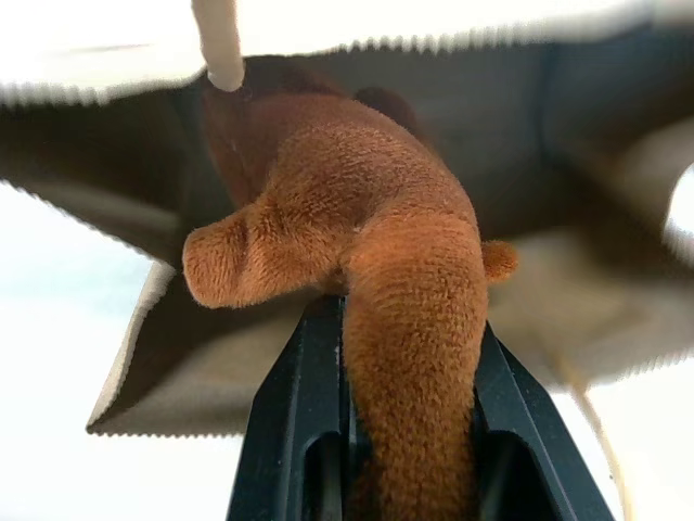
**Question:** How far does the surface at (418,278) sit from the brown toy located at (369,207) in cm? A rough figure will do. Don't use digits.
**Answer:** two centimetres

**Question:** What is the distance between the camera and the brown toy located at (369,207) in cm? A rough figure will do. Don't use digits.
**Answer:** eight centimetres

**Question:** From the viewpoint of this shot, is the surface at (200,244) under 3 centimetres away? Reply YES or NO.
**Answer:** NO

